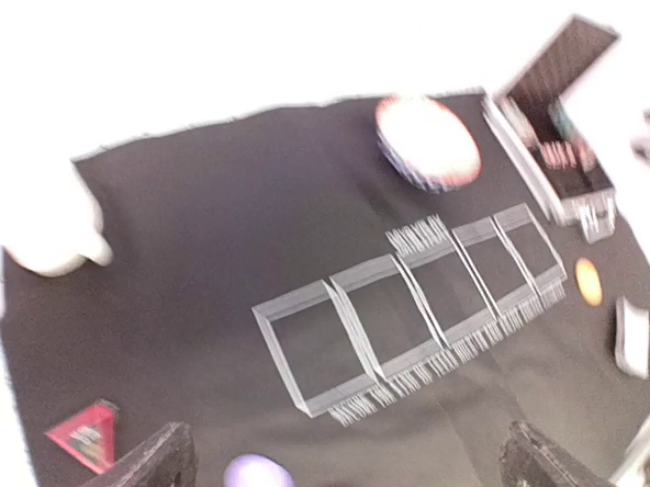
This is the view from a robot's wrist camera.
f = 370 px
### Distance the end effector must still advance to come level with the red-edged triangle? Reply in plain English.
Roughly 0.088 meters.

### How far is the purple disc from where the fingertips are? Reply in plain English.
It measures 0.225 meters.

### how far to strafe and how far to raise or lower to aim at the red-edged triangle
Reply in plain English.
Roughly 0.220 meters left and 0.148 meters down.

